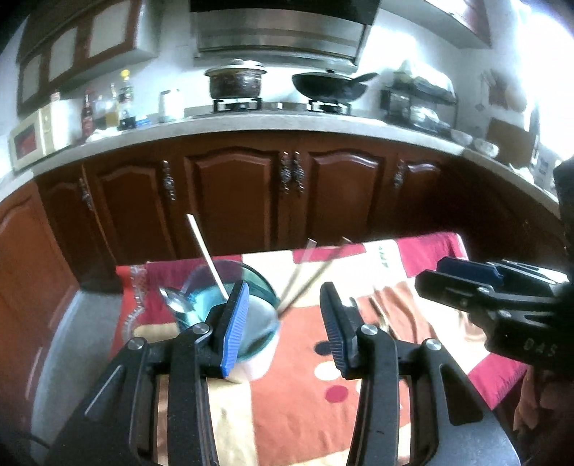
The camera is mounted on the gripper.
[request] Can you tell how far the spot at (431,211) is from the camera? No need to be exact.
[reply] It's roughly 90 centimetres from the lens.
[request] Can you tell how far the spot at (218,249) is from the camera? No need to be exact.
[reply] It's roughly 85 centimetres from the lens.
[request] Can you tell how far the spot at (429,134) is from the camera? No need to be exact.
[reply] It's roughly 77 centimetres from the lens.
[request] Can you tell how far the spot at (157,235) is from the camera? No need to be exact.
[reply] It's roughly 77 centimetres from the lens.
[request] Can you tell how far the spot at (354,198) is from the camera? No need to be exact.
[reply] It's roughly 81 centimetres from the lens.
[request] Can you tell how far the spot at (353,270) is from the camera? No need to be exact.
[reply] It's roughly 43 centimetres from the lens.
